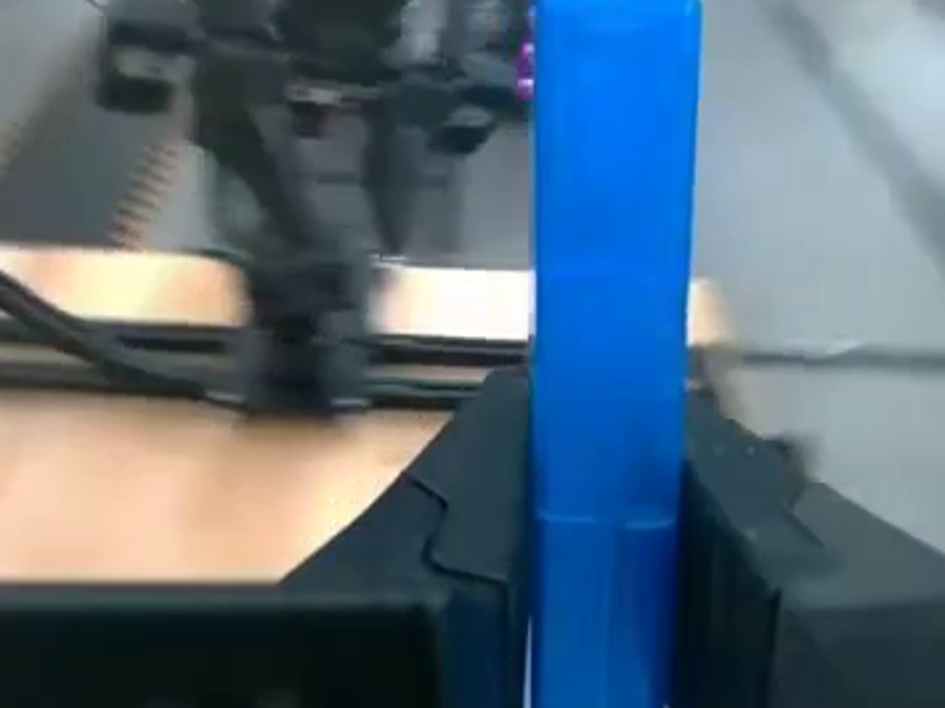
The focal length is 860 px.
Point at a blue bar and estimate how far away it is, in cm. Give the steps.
Location: (619, 27)
Edges: (534, 366), (686, 367)
Apparent size = √((686 − 534)² + (367 − 366)²) = 152 px
Actual size ≈ 1.4 cm
Depth = focal length × actual size / apparent size = 860 × 1.4 / 152 = 7.9 cm
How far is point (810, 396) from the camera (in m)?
1.899
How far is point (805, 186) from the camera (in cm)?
255.1
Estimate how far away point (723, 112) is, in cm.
285.2
